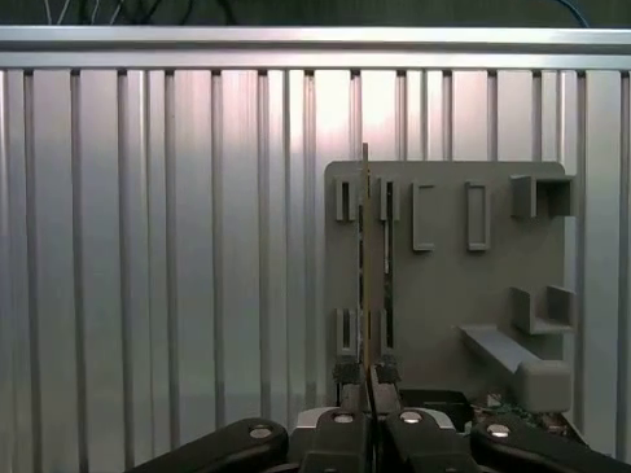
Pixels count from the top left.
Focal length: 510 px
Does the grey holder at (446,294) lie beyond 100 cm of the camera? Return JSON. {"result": false}
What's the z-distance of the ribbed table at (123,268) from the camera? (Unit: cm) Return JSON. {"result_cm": 44.8}
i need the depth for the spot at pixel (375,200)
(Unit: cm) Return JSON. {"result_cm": 43.0}
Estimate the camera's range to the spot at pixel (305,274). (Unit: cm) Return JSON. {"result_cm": 44.5}
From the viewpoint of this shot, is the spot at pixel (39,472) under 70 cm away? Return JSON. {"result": true}
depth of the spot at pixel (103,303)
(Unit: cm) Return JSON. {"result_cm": 45.0}
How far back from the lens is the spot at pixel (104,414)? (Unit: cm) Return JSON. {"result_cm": 45.5}
